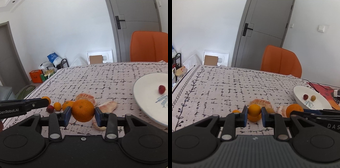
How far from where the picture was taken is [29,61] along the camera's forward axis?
231.1 cm

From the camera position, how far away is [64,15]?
143.4cm

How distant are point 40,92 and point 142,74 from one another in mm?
426

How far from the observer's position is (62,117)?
0.093 metres

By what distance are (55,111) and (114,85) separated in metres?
0.201

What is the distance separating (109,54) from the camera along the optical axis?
5.166ft

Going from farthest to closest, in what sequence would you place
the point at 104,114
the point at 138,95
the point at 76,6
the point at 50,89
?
the point at 76,6
the point at 50,89
the point at 138,95
the point at 104,114

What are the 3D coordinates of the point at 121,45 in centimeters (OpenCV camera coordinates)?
(61.4, -63.3, 142.4)

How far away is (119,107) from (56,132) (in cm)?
20.0

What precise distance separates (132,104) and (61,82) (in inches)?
12.29

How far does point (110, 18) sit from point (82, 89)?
57.54 inches

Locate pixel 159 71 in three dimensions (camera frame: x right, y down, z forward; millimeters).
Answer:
(301, -50, 298)

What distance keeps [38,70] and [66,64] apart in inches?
29.94

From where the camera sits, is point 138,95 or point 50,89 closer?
point 138,95

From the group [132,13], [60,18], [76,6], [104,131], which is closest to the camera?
[104,131]

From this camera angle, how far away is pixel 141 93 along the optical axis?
0.214 metres

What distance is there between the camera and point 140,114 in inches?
7.28

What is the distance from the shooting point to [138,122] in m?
0.072

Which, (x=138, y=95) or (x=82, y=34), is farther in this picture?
(x=82, y=34)

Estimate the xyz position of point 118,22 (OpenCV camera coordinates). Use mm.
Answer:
(555, -976, 1230)

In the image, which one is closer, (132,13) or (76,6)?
(132,13)

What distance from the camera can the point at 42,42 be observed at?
6.168 ft

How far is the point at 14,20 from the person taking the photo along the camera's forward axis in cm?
167.4
